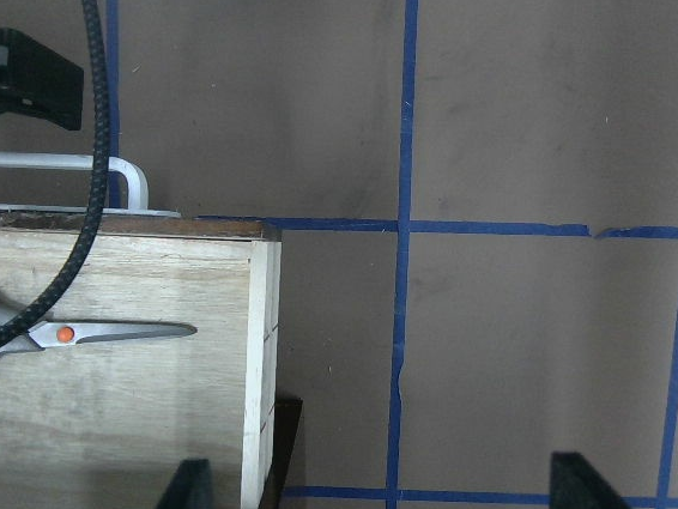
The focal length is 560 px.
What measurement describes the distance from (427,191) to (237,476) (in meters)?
0.26

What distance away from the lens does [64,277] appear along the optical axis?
26.7 cm

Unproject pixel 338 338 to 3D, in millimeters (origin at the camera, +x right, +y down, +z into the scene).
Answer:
(-1, 73, 482)

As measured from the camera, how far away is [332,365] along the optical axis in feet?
1.59

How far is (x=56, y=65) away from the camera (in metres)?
0.31

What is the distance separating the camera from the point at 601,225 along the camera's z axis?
1.531 ft

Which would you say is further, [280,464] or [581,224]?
[581,224]

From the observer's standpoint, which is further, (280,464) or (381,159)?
(381,159)

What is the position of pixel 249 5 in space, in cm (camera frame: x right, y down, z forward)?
(-7.2, -20.2, 45.4)

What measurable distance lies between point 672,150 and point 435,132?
19.5 centimetres

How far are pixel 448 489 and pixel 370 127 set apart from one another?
32.4cm

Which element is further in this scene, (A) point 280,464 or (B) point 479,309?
(B) point 479,309

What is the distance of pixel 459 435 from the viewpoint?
48.8cm

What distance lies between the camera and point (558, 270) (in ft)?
1.55

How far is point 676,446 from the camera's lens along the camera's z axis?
1.591ft

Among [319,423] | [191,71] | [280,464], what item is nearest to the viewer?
[280,464]

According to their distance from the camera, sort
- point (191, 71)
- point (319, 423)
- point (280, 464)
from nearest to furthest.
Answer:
point (280, 464) → point (191, 71) → point (319, 423)

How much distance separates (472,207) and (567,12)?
171 mm

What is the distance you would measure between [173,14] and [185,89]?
0.06 meters

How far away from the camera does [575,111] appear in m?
0.46

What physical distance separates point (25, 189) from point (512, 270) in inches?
16.56

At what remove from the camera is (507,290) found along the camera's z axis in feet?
1.56

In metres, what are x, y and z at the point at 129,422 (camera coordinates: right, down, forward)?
(-0.137, 0.110, 0.361)
